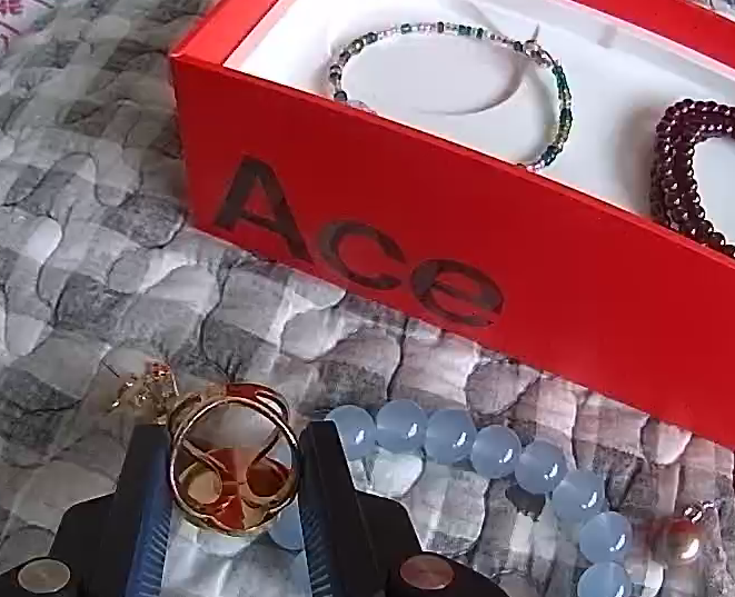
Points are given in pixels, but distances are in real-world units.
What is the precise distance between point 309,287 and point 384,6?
82 millimetres

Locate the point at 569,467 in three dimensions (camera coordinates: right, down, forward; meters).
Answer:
(0.048, 0.039, 0.150)

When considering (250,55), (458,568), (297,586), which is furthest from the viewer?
(250,55)

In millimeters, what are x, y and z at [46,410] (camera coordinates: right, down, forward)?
(-72, 26, 141)

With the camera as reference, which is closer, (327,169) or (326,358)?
(327,169)

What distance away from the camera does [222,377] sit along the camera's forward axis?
6.00 inches

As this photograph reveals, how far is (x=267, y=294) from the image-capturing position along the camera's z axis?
0.166 metres

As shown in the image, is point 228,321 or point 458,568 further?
point 228,321

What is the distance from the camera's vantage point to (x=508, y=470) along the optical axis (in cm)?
14.8

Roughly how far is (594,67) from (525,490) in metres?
0.111

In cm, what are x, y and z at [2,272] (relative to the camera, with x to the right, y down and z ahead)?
(-9.4, -0.6, 15.9)

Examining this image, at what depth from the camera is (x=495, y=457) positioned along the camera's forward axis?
0.147 m

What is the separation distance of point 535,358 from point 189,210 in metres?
0.098

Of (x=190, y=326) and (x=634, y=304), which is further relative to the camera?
(x=190, y=326)

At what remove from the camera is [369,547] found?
0.088 meters

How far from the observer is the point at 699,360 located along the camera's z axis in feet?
0.450

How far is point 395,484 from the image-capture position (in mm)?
145

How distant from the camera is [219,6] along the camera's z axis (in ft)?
0.451

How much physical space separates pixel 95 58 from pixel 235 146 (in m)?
0.103

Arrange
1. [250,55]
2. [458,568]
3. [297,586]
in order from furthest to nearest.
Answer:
[250,55], [297,586], [458,568]

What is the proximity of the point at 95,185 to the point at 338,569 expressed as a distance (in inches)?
5.44

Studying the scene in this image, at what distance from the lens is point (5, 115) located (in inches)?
7.70

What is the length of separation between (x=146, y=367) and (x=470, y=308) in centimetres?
7.6
